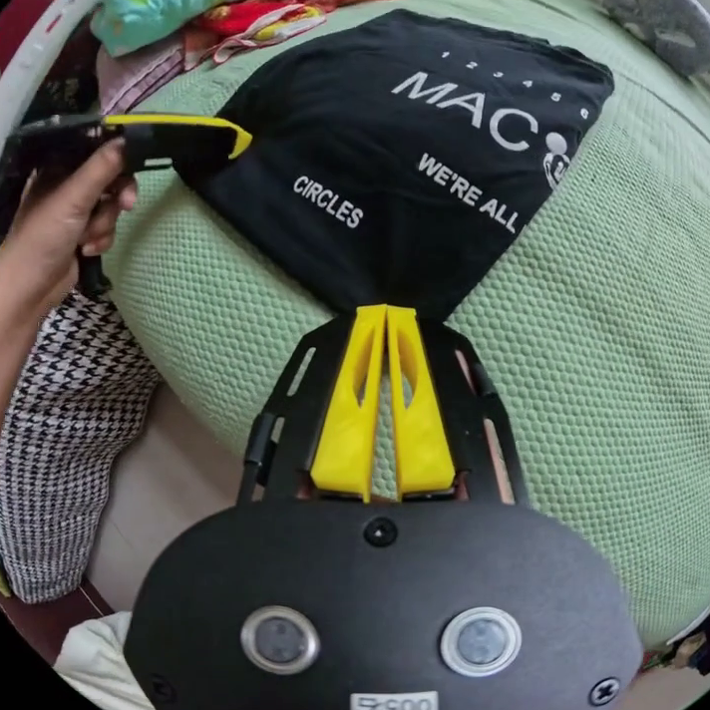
Is it more than 0.093m from the camera to the spot at x=475, y=448?
Options: Yes | No
Answer: No
Is it more than 0.1m from the camera to the spot at x=615, y=359?
Options: Yes | No
Answer: Yes
Is it more than 0.07m from the camera to the spot at x=566, y=479?
Options: Yes | No
Answer: Yes
Is it more than 0.1m from the camera to the spot at x=437, y=434?
Options: No | Yes
Answer: No
Is it more than 0.4m from the camera to the spot at x=229, y=424?
Options: Yes | No
Answer: No
